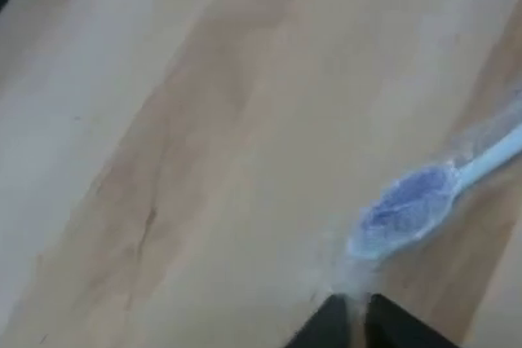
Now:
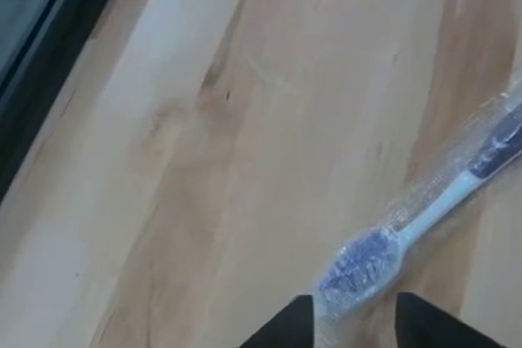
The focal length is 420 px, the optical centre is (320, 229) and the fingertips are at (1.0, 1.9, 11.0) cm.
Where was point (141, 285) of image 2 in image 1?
[153, 141]
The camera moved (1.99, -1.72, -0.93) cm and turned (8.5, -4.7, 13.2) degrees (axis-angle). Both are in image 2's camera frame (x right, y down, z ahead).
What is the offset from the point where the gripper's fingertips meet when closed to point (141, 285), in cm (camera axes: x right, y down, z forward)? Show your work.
In image 1: (153, 141)
Lens distortion: small
Without the rotation = (153, 141) rotated by (-8.5, 4.7, -13.2) degrees = (185, 240)
Shift in y = 240 − 285 = -45 px
Pixels from centre = 240 − 229 = 11 px
Depth = (focal length × move down − pixels from centre × move ahead) ÷ shift = (420 × (-1.72) − 11 × (-0.93)) ÷ (-45) = (-722.4 − (-10.23)) ÷ (-45) = -712.17 ÷ (-45) = 15.8 cm
Right of the camera = (x − centre x) × depth ÷ focal length = (141 − 320) × 15.8 ÷ 420 = -6.7 cm
Down from the camera = (y − centre y) × depth ÷ focal length = (285 − 229) × 15.8 ÷ 420 = 2.1 cm
Offset = (right, down, depth) − fingertips = (-6.7, 2.1, 15.8) − (1.0, 1.9, 11.0) = (-7.7, 0.2, 4.8) cm
Would the fingertips close on that exact spot? no
